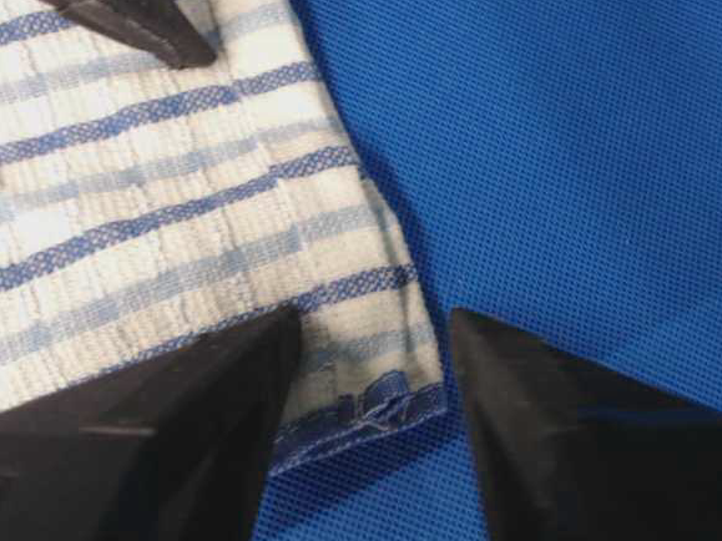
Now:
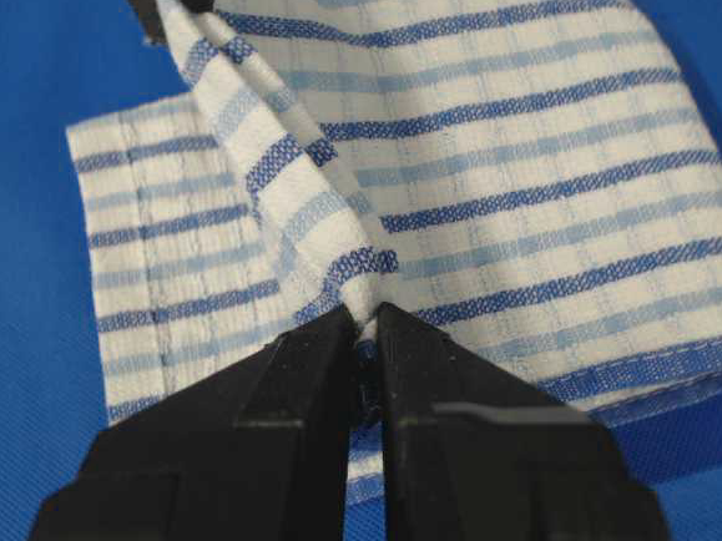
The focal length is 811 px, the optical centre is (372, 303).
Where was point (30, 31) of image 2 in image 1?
out of view
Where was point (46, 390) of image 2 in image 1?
out of view
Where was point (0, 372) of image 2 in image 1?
out of view
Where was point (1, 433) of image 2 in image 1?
out of view
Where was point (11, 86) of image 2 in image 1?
out of view
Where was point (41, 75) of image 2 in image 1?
out of view
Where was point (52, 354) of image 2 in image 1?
out of view
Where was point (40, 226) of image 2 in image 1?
out of view
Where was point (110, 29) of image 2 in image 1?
out of view
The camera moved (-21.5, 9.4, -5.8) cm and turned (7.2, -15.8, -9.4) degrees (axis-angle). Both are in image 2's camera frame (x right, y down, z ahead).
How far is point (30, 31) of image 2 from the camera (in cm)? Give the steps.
Same point in image 1: out of view, so can't triangulate
Estimated depth ≈ 28.1 cm
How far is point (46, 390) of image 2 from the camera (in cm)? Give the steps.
Same point in image 1: out of view, so can't triangulate
Estimated depth ≈ 23.4 cm
